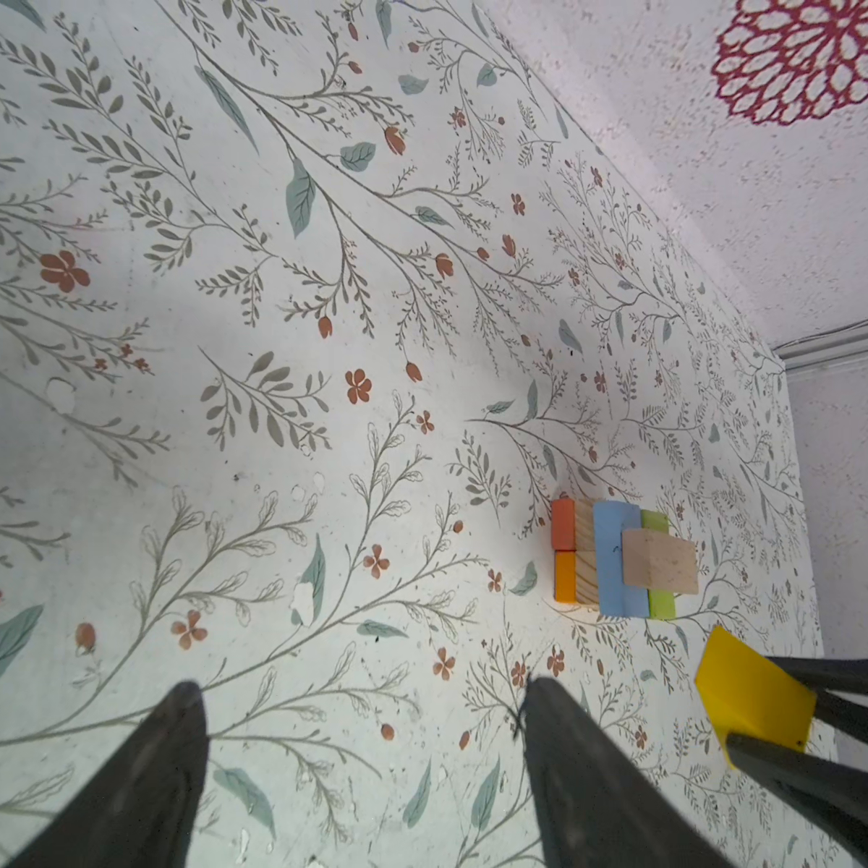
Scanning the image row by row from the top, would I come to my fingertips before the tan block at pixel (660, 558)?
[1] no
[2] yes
[1] no
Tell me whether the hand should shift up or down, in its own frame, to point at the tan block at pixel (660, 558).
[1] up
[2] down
[2] down
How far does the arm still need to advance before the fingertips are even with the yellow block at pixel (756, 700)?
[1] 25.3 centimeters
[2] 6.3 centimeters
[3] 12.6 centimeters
[2] 6.3 centimeters
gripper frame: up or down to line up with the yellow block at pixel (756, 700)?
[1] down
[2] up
[1] down
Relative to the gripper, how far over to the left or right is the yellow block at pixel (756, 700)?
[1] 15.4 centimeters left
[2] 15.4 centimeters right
[2] 15.4 centimeters right
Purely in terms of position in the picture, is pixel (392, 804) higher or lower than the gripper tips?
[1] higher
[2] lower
[2] lower
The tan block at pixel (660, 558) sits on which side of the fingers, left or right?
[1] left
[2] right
[2] right
